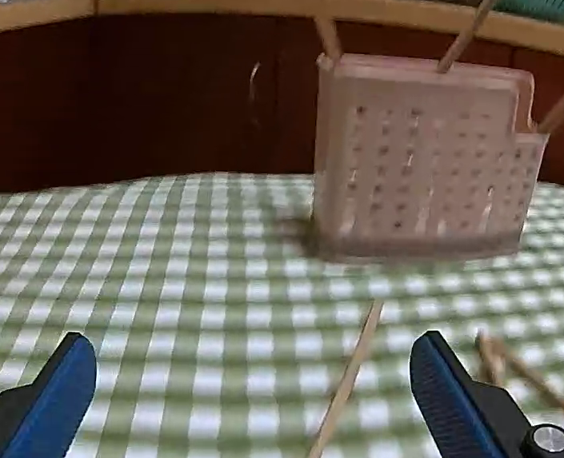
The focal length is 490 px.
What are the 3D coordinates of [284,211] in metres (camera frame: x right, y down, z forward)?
(0.002, -0.016, 0.445)

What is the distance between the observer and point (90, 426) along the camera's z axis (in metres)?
0.219

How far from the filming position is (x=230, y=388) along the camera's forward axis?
253 mm

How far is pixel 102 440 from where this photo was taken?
212mm

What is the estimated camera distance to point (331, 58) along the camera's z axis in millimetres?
325

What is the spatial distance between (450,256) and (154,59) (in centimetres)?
64.5

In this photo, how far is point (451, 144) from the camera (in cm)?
32.8

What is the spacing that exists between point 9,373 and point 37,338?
3.4 cm

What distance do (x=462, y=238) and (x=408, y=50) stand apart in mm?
415

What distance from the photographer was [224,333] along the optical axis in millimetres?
294

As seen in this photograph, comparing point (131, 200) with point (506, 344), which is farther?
point (131, 200)

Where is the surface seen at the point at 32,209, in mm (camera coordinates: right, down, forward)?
(-233, -18, 421)

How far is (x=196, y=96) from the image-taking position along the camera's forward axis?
0.818 metres

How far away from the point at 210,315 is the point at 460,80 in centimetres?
22.6

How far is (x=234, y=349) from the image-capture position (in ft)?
0.924

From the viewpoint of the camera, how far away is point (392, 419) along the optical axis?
238 millimetres

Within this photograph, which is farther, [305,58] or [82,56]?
[82,56]

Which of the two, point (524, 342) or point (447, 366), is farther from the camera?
point (524, 342)

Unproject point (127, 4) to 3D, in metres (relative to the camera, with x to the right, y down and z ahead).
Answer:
(-0.266, -0.393, 0.769)

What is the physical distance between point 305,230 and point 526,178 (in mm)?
188

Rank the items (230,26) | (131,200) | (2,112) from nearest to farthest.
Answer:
(131,200) < (2,112) < (230,26)

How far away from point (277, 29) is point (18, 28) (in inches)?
15.87

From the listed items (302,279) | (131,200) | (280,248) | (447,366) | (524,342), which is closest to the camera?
(447,366)
